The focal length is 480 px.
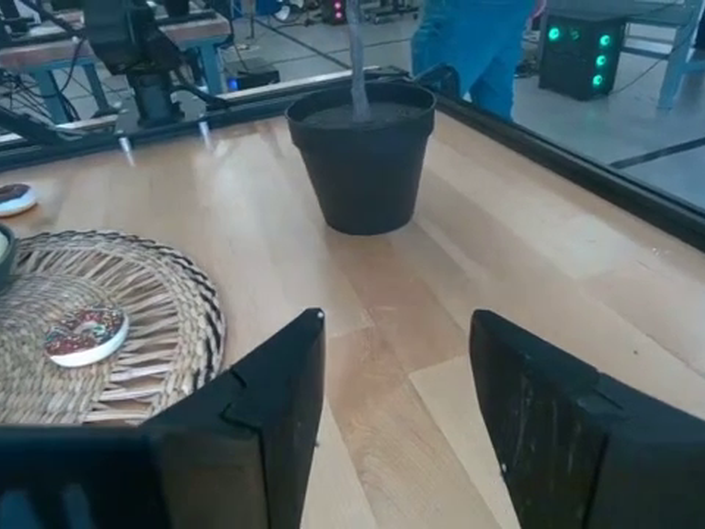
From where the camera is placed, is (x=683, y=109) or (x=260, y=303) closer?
(x=260, y=303)

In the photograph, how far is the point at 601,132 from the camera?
3040 millimetres

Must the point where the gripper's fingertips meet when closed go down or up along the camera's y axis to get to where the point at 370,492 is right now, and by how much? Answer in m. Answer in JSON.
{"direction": "down", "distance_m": 0.088}

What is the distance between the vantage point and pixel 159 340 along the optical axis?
0.313 meters

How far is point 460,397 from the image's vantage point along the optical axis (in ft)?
0.861

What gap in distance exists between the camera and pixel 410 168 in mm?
388

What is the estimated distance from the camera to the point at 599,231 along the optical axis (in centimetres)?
39.0

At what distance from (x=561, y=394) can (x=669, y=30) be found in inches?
173.61

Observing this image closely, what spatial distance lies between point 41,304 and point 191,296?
0.115m

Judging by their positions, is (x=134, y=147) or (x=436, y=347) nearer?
(x=436, y=347)

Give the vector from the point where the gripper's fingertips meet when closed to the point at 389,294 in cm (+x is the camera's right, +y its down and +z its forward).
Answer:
(1.6, 0.4, 23.6)

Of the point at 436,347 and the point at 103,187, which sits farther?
the point at 103,187

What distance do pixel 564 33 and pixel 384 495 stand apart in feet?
13.260

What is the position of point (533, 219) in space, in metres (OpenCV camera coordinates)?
(0.158, -0.039, 0.414)

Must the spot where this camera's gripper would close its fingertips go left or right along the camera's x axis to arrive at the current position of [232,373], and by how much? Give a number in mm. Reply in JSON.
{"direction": "left", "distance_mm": 29}

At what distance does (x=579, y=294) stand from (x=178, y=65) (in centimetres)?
59.1

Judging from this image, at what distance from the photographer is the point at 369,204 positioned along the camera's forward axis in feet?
1.301

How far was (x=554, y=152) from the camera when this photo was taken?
1.601 feet

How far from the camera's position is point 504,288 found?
33.9cm

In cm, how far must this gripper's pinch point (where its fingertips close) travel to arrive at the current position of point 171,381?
21.4

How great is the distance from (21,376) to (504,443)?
313mm

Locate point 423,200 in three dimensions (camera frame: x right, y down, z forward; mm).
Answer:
(69, -62, 460)

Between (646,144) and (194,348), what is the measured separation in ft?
10.618

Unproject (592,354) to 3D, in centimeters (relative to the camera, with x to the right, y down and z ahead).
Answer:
(14.2, 5.3, 28.1)

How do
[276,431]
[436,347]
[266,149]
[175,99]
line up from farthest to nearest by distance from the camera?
1. [175,99]
2. [266,149]
3. [436,347]
4. [276,431]

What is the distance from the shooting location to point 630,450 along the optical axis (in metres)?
0.056

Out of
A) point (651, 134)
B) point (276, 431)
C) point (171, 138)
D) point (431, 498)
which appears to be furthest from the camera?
point (651, 134)
